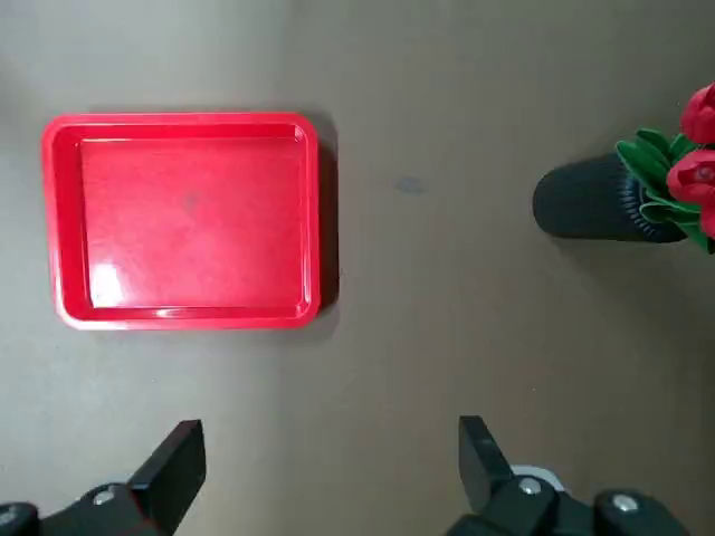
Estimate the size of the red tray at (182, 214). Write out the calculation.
Real span ≈ 33.1 cm
Opposite edges: (48, 222), (317, 219)
Apparent span = √((317 - 48)² + (222 - 219)²) = 269 px
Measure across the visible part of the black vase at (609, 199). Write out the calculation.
Real span ≈ 8.5 cm
Opposite edges: (608, 239), (612, 153)
Apparent span = √((612 - 608)² + (239 - 153)²) = 86 px
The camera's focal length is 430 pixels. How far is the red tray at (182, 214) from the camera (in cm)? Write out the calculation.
Depth = focal length · real span / apparent span = 430 · 33.1 / 269 = 52.9 cm
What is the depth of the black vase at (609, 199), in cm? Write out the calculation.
Depth = focal length · real span / apparent span = 430 · 8.5 / 86 = 42.5 cm
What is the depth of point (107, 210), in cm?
55.4
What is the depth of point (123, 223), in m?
0.556
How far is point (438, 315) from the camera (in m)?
0.578
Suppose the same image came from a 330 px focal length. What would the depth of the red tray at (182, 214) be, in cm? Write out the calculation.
Depth = focal length · real span / apparent span = 330 · 33.1 / 269 = 40.6 cm
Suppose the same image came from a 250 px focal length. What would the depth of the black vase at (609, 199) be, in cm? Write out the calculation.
Depth = focal length · real span / apparent span = 250 · 8.5 / 86 = 24.7 cm
